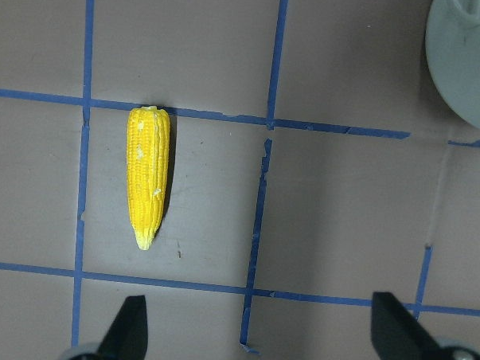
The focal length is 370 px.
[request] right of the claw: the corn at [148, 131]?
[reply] Nope
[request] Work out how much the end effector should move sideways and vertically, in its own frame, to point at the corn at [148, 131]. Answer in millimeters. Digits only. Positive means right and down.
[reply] (-108, -74)
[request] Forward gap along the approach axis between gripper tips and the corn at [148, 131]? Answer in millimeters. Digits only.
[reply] 293
